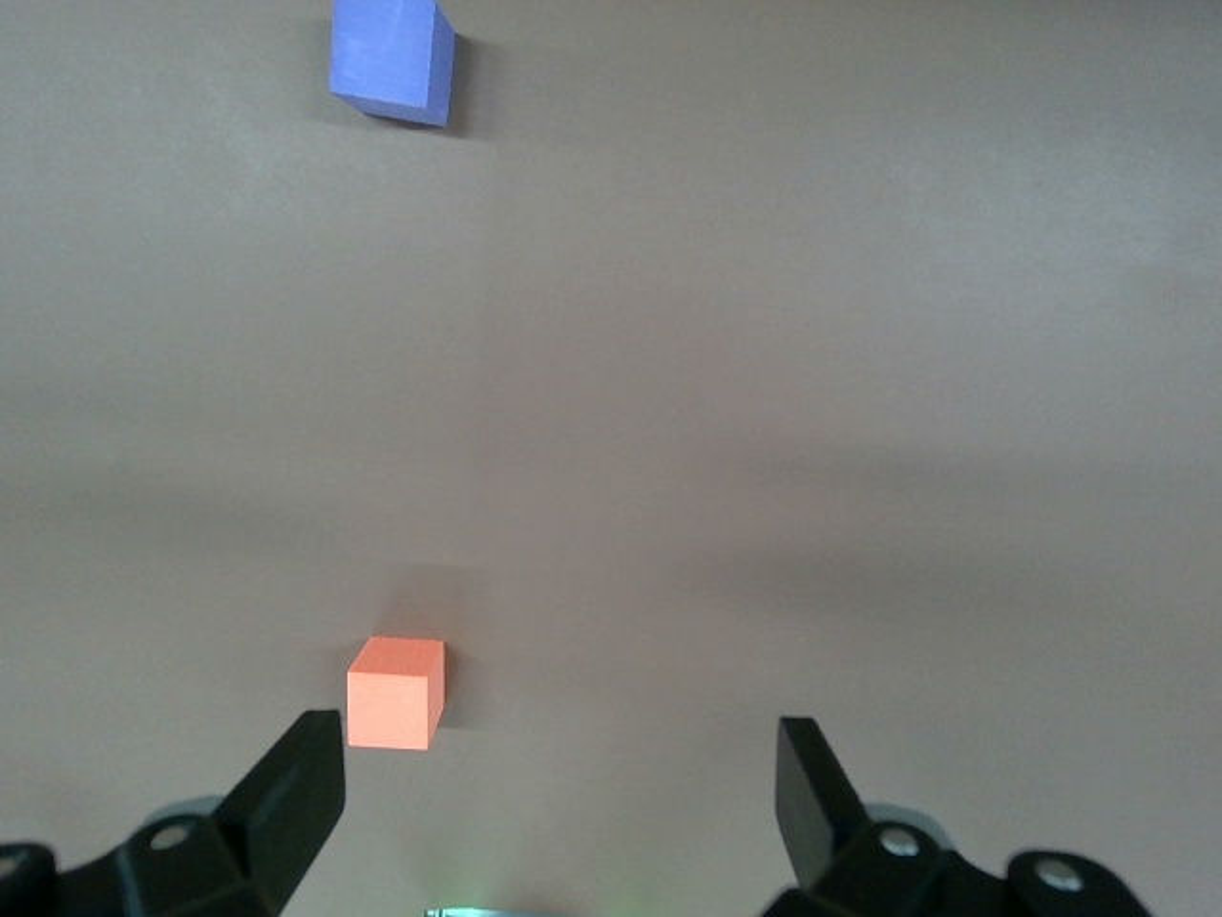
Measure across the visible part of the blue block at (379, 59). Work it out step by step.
True size ≈ 7.2 cm
Opposite edges: (333, 58), (451, 63)
Size in the image = √((451 - 333)² + (63 - 58)²) = 118 px
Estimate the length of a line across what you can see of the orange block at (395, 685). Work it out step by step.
True size ≈ 8.1 cm
Opposite edges: (392, 748), (398, 639)
Size in the image = √((398 - 392)² + (748 - 639)²) = 109 px
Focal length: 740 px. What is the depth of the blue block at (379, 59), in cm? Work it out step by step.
Distance = focal length · true size / size in the image = 740 · 7.2 / 118 = 45.2 cm
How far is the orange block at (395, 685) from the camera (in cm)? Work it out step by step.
Distance = focal length · true size / size in the image = 740 · 8.1 / 109 = 55.0 cm
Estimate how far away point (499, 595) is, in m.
0.59
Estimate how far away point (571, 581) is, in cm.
58.9
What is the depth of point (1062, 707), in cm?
62.3
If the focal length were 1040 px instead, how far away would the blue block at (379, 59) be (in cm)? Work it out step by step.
Distance = focal length · true size / size in the image = 1040 · 7.2 / 118 = 63.5 cm
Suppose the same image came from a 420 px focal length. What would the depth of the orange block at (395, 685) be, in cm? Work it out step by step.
Distance = focal length · true size / size in the image = 420 · 8.1 / 109 = 31.2 cm
